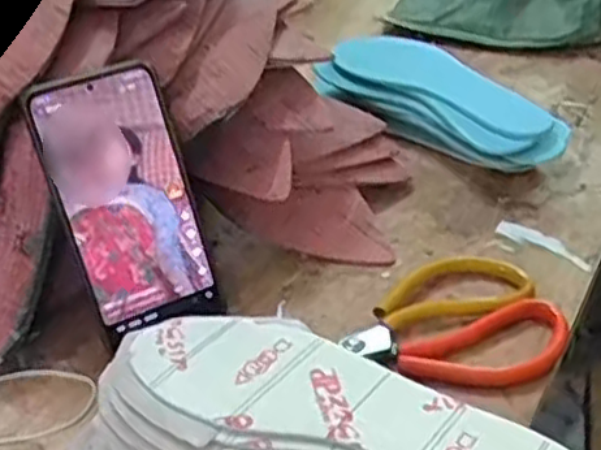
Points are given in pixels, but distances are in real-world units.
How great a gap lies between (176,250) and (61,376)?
99 mm

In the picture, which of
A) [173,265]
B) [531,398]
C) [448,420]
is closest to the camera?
[448,420]

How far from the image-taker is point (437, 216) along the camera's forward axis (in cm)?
60.2

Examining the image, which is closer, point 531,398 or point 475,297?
point 531,398

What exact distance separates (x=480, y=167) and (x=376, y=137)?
0.270 feet

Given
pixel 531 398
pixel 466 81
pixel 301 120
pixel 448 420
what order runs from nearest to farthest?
pixel 448 420 → pixel 531 398 → pixel 301 120 → pixel 466 81

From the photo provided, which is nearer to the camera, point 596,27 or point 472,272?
point 472,272

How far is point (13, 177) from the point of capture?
1.624ft

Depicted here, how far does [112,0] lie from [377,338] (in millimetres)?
260

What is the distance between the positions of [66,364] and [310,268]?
0.17 metres

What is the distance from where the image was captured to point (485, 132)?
619 millimetres

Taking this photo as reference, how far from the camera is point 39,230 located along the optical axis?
493 mm

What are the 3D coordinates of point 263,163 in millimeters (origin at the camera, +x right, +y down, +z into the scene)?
(-25, -41, 560)

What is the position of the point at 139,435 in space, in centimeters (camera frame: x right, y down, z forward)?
(-7.8, 10.2, 40.8)

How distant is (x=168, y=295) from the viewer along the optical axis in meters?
0.51

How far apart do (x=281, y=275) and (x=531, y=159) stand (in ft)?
0.69

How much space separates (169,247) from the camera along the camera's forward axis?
0.51 m

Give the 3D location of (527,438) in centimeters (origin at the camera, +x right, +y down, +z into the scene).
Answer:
(10.7, 10.1, 39.0)

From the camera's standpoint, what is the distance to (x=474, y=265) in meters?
0.53

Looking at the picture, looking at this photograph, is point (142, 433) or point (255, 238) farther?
point (255, 238)

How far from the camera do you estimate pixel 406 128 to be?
675 mm

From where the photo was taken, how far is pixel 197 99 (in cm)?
53.5

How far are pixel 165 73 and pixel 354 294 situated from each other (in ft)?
0.60
